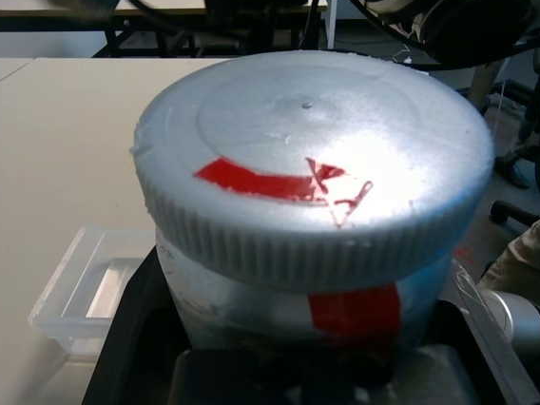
Q: Compute the depth of the point at (313, 181) in camera coordinates.
A: about 5.8 centimeters
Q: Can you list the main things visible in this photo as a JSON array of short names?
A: ["round jar-like container with ribbed lid", "red tape markings", "clear plastic tray", "pale tabletop", "black gripper parts", "dark cables", "background table"]
Q: If I'm looking through this camera, how far away is the spot at (434, 365)?
A: about 6.3 centimeters
Q: How far is the spot at (332, 357) from me, looking through this camera?
A: about 6.3 centimeters
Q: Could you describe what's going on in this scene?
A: A round container with a ribbed, greyish lid fills the middle of the view, with red tape on its lid and side and black gripper parts below it. A clear plastic tray sits on a pale tabletop to the left. Behind are another table, dark cables and a dim, cluttered floor area.
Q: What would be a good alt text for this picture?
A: A close-up of a round container with a ribbed silvery-grey lid and red tape markings, next to a pale tabletop.
Q: Give the depth of the spot at (317, 158) relative to the camera.
A: about 6.1 centimeters
